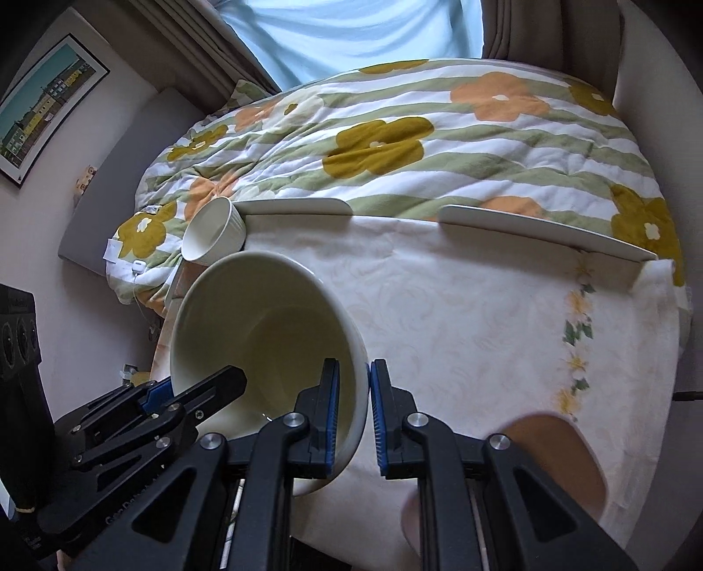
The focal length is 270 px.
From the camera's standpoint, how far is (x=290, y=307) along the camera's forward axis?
0.15m

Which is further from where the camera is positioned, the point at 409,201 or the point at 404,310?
the point at 409,201

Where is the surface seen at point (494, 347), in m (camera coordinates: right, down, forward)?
(0.128, 0.044, 0.217)

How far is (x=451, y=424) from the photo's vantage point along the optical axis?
20.7cm

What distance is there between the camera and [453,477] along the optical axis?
5.2 centimetres

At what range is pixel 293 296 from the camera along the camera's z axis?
138 mm

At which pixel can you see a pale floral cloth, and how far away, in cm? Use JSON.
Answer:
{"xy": [461, 316], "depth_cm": 23.7}

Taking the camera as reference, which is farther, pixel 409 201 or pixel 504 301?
pixel 409 201

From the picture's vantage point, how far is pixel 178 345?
127mm

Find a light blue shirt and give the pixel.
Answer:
[352,30]

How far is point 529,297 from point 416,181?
1.209 feet

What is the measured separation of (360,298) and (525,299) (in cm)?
16.7

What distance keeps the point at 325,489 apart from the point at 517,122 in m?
0.82

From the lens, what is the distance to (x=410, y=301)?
25.9 centimetres

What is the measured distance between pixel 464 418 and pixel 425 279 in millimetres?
139

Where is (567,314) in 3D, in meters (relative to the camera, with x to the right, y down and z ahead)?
(0.206, 0.014, 0.198)

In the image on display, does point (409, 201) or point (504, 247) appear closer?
point (504, 247)

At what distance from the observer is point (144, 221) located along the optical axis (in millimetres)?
755

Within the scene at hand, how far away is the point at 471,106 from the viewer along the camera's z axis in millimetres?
543
